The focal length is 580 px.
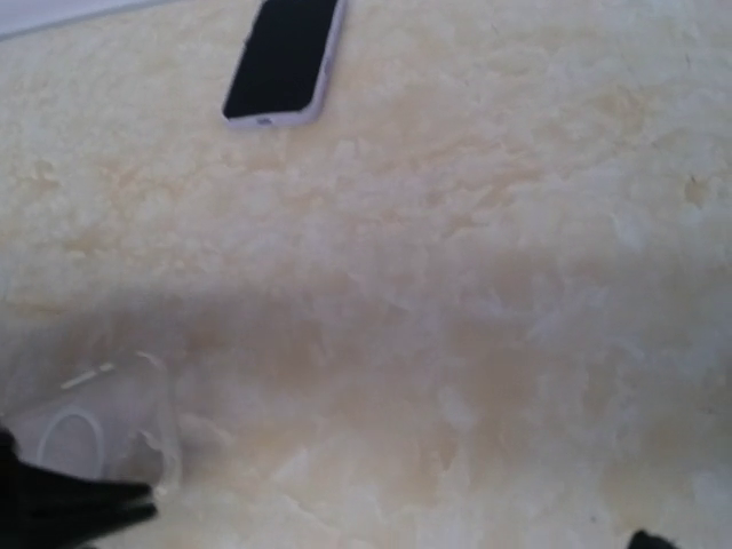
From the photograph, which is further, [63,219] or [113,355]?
[63,219]

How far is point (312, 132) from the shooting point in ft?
1.29

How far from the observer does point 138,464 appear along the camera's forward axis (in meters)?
0.29

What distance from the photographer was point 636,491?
0.25 m

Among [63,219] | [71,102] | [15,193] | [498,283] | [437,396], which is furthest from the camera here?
[71,102]

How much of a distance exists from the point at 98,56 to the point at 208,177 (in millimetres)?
229

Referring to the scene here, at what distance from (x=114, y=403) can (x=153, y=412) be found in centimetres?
2.5

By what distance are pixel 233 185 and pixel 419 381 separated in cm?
18.7

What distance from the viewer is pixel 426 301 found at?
12.45 inches

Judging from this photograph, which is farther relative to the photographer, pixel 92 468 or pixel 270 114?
pixel 270 114

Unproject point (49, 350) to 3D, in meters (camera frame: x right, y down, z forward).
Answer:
(-0.206, 0.050, 0.357)

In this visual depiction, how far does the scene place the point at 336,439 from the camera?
290mm

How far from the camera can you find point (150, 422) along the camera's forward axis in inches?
12.09

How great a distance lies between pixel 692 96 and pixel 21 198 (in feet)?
1.67

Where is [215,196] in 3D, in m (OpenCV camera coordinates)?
(-0.098, -0.053, 0.386)

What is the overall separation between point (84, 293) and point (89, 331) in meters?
0.03

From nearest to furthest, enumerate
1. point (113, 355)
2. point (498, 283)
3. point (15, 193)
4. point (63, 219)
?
point (498, 283)
point (113, 355)
point (63, 219)
point (15, 193)

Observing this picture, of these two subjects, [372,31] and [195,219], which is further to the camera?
[372,31]

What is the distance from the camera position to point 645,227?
1.007 feet

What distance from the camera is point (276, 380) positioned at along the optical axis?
0.31 m

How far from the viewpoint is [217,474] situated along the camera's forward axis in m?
0.29

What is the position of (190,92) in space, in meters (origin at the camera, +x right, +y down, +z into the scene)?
(-0.136, -0.147, 0.447)

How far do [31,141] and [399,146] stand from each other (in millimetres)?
335
